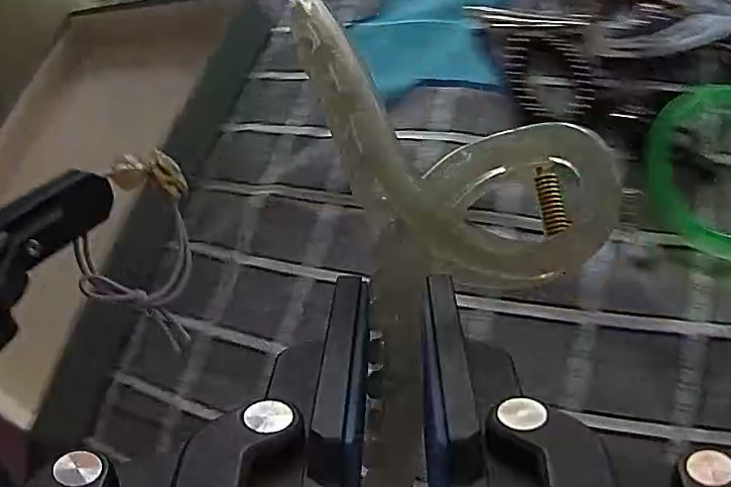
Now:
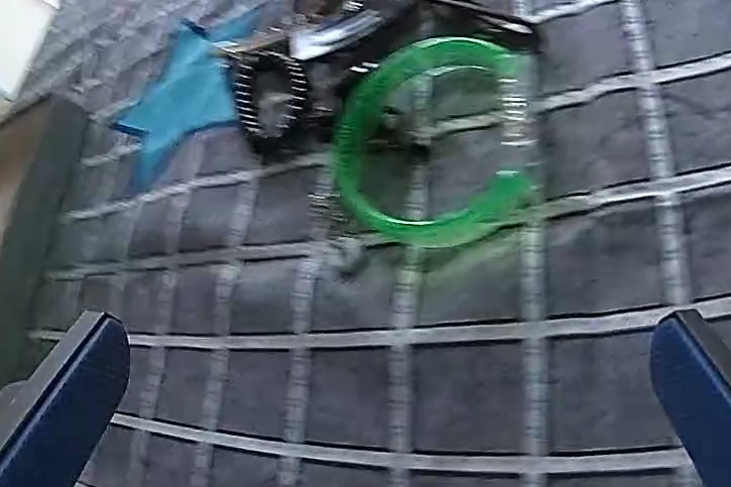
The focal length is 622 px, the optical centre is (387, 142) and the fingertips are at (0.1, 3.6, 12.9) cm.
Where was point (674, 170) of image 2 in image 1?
out of view
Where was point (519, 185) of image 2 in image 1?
out of view
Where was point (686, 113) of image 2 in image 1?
out of view
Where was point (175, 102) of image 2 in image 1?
[401, 45]
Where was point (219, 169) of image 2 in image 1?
[478, 131]
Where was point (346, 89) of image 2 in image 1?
[657, 101]
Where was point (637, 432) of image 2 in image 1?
out of view
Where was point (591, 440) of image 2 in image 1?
out of view
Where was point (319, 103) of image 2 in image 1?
[624, 105]
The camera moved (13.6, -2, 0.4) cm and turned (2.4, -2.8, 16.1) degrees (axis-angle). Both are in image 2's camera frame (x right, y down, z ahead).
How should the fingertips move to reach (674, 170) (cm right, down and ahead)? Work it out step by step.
In image 1: out of view, so can't triangulate
Depth: about 17.2 cm
Right of the camera: about 8.6 cm
Down from the camera: about 0.9 cm
From the fingertips = (right, down, depth) - fingertips = (8.6, 0.9, 17.2) - (0.1, 3.6, 12.9) = (8.5, -2.7, 4.3) cm
Between the fingers? no
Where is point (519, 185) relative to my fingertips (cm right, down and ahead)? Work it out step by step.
In image 1: out of view, so can't triangulate
Depth: about 19.1 cm
Right of the camera = (x - centre x) * depth / focal length = (519 - 387) * 19.1 / 622 = 4.1 cm
Down from the camera = (y - centre y) * depth / focal length = (185 - 142) * 19.1 / 622 = 1.3 cm
From the fingertips = (right, down, depth) - fingertips = (4.1, 1.3, 19.1) - (0.1, 3.6, 12.9) = (4.0, -2.3, 6.2) cm
Between the fingers? no
